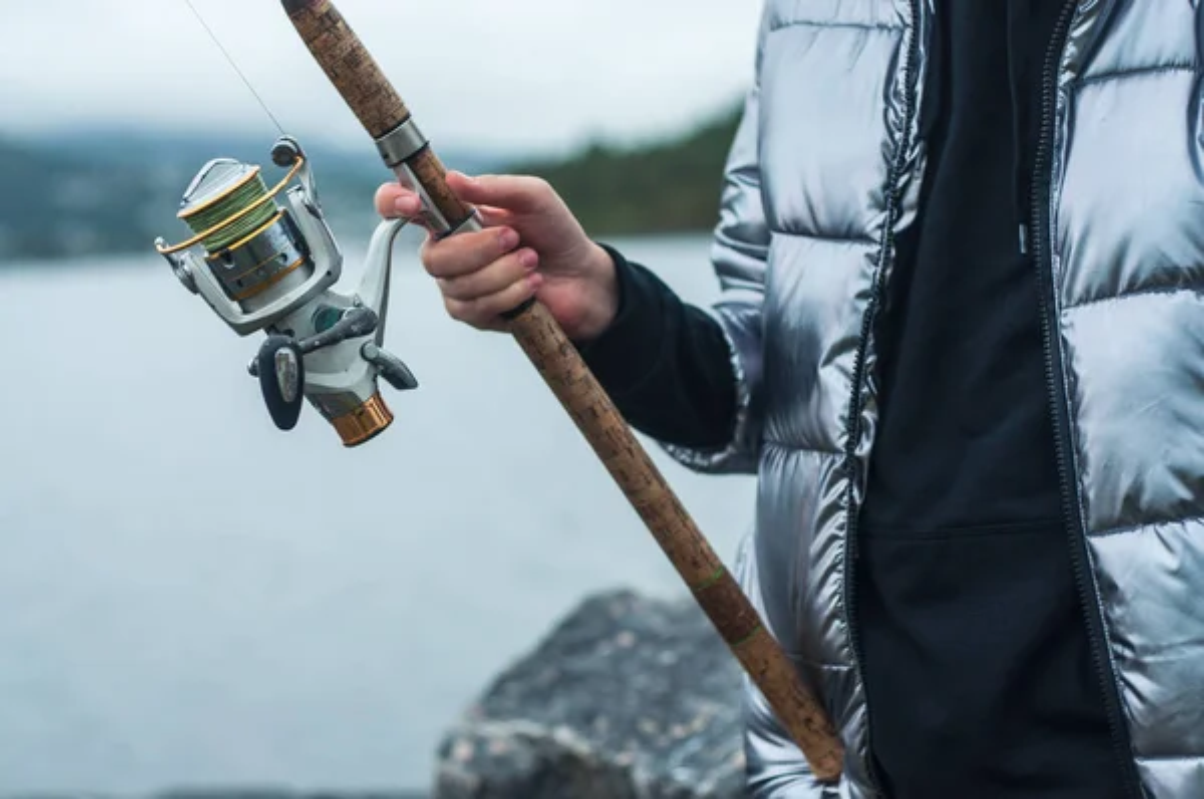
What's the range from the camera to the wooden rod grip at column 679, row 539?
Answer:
Around 110.7 cm.
